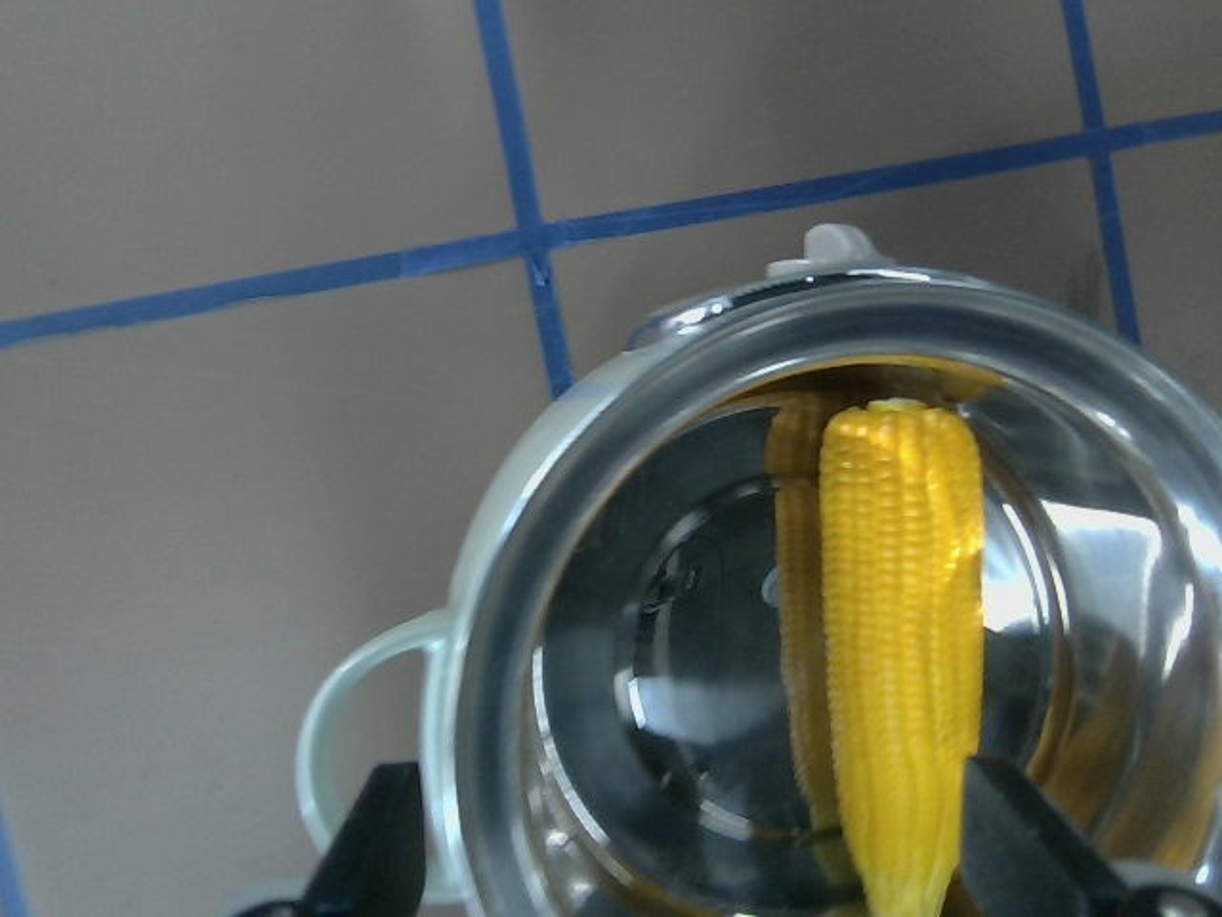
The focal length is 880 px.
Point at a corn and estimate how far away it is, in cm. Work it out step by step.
Location: (902, 491)
Opposite edges: (827, 658), (982, 658)
Apparent size = 982 - 827 = 155 px
True size: about 4.7 cm
Depth = focal length * true size / apparent size = 880 * 4.7 / 155 = 26.7 cm
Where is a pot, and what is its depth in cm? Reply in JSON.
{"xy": [604, 740], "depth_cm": 30.5}
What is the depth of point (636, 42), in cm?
34.5
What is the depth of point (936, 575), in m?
0.266
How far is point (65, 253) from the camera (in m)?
0.321
